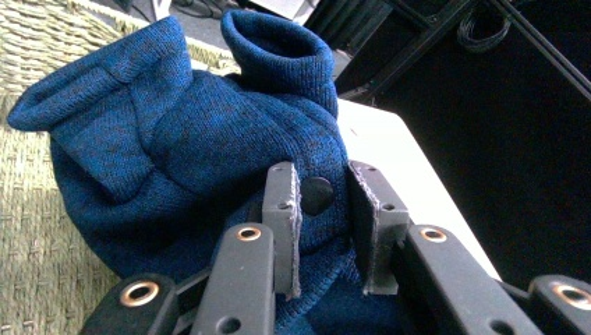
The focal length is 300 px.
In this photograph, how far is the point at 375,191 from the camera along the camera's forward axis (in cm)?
8.8

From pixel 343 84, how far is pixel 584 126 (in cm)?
105.9

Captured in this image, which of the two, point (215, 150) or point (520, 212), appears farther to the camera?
point (520, 212)

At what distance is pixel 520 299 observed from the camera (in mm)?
62

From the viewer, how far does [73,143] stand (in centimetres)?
11.6

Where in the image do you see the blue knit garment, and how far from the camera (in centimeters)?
(173, 140), 12.0 centimeters

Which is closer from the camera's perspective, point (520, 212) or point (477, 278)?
point (477, 278)

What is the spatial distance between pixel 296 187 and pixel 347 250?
3.6 centimetres

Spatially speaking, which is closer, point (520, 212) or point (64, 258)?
point (64, 258)

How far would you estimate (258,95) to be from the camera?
0.14 m

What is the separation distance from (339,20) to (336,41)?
0.636ft

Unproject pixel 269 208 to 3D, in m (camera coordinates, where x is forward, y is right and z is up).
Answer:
(0.077, -0.006, -0.011)

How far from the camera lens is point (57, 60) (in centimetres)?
24.8

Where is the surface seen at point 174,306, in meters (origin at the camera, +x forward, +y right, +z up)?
(0.058, -0.023, -0.027)

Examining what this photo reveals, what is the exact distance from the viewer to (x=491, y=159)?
138.8cm

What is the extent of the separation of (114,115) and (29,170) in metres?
0.18

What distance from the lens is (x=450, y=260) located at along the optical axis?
6.3cm

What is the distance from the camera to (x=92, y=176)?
11.4cm

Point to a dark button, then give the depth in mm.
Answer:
(317,193), 108 mm
